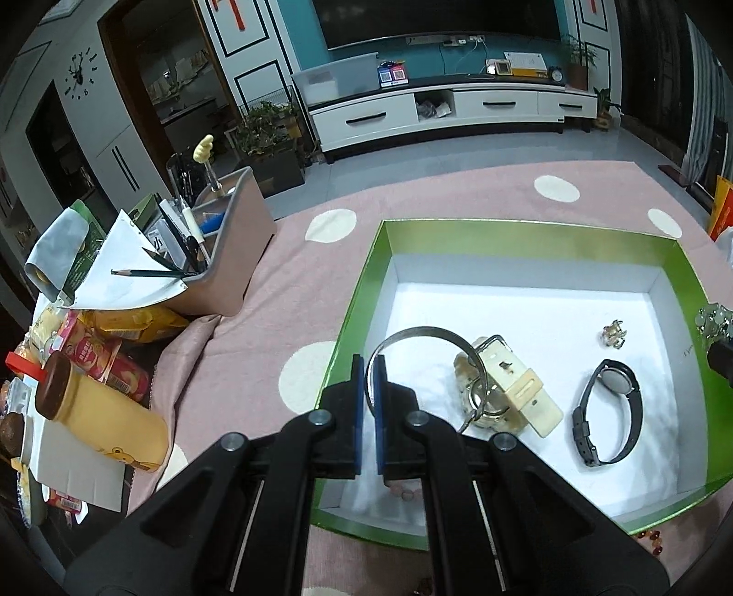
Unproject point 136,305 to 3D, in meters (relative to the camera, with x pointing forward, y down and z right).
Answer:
(0.201, 0.014, -0.218)

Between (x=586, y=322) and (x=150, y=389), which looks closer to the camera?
(x=586, y=322)

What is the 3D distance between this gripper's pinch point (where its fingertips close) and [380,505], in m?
0.104

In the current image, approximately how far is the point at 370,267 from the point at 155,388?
26.6cm

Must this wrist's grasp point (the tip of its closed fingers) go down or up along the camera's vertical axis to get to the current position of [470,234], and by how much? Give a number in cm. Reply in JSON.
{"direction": "up", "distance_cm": 7.7}

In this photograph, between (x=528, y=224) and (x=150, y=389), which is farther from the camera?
(x=150, y=389)

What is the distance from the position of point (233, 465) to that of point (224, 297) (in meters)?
0.252

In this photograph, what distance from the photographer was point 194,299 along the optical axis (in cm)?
26.1

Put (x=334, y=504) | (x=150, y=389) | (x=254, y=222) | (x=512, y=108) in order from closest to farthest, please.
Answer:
(x=334, y=504)
(x=150, y=389)
(x=254, y=222)
(x=512, y=108)

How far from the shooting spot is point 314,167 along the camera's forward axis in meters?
1.656

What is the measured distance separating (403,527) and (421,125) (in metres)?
1.757

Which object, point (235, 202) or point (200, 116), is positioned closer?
point (235, 202)

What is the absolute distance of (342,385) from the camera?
9.8cm

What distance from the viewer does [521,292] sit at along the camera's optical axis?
0.727ft

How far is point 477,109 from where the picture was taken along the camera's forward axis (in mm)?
1349

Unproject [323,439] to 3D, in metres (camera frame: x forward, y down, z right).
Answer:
(0.072, 0.042, -0.012)

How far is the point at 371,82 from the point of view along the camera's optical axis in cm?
127.7

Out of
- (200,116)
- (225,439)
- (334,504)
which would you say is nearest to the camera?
(225,439)

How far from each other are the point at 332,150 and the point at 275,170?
380 mm

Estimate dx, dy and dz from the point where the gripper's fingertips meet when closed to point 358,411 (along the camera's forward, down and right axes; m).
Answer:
(-0.047, 0.003, -0.002)

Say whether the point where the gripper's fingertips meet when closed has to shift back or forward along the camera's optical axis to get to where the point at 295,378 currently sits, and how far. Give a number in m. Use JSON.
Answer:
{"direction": "forward", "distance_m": 0.093}

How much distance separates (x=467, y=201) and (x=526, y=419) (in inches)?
11.00

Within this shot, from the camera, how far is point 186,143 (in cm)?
221.4

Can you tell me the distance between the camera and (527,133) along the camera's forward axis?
4.788 ft

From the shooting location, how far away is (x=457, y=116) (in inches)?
54.69

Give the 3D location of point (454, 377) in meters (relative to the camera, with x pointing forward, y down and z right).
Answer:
(0.192, 0.063, 0.064)

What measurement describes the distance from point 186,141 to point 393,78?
226.4 centimetres
